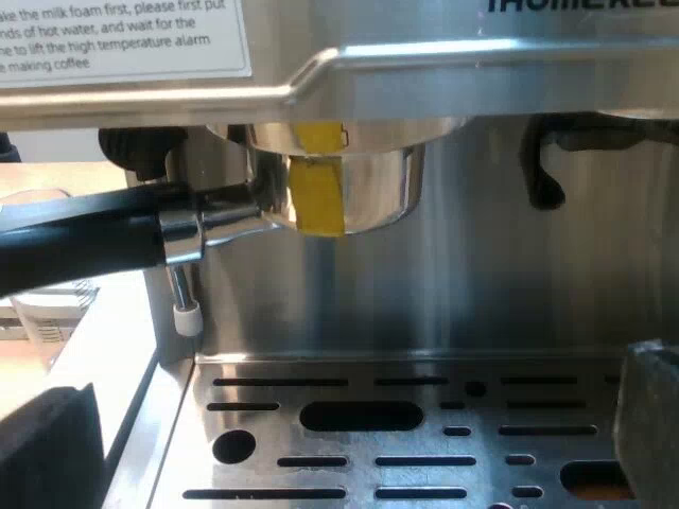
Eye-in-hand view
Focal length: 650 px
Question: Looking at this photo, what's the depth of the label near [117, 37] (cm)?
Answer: It's roughly 14.0 centimetres from the lens.

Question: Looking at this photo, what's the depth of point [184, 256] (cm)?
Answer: It's roughly 21.1 centimetres from the lens.

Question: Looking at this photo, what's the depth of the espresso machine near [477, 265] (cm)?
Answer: It's roughly 30.2 centimetres from the lens.

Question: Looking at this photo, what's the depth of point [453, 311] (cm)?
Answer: It's roughly 31.6 centimetres from the lens.

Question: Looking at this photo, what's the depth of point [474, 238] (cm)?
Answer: It's roughly 29.5 centimetres from the lens.

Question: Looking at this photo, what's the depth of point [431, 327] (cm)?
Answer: It's roughly 32.2 centimetres from the lens.

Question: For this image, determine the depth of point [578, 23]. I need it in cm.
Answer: I'd say 13.7 centimetres.

